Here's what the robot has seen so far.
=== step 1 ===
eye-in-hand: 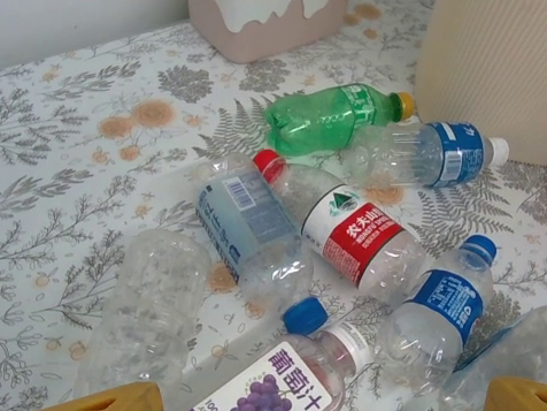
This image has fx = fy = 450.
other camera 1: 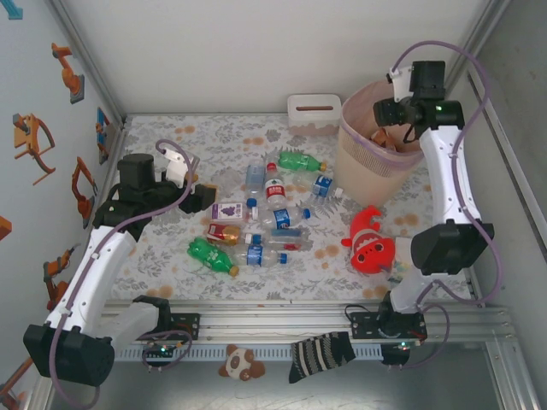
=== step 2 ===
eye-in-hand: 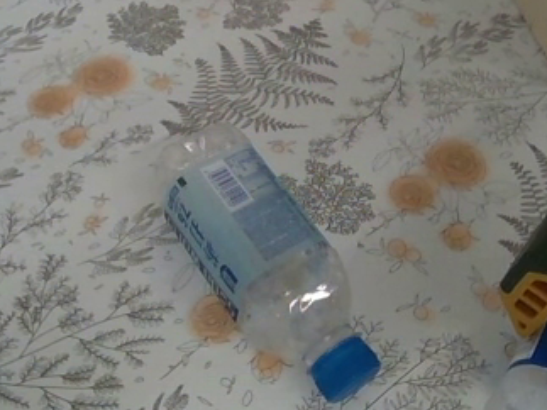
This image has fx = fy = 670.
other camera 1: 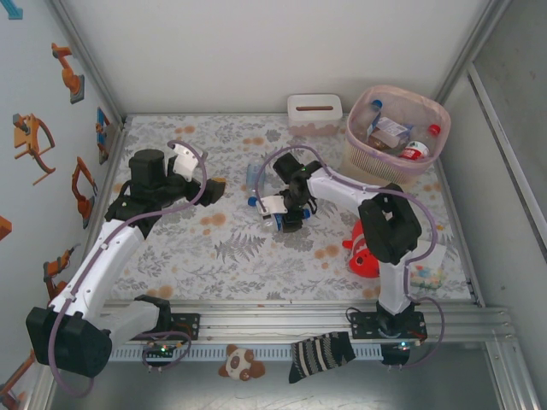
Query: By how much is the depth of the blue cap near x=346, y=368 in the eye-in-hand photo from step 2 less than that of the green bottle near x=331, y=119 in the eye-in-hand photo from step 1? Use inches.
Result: 4.7 in
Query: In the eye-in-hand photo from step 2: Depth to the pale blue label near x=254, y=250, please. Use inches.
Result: 13.2 in
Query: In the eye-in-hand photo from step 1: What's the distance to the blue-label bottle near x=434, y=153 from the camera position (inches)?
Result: 17.1 in
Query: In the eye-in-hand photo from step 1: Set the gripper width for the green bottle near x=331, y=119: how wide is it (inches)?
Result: 2.3 in
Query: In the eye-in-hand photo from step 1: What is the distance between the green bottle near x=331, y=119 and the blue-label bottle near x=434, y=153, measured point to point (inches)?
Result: 4.1 in
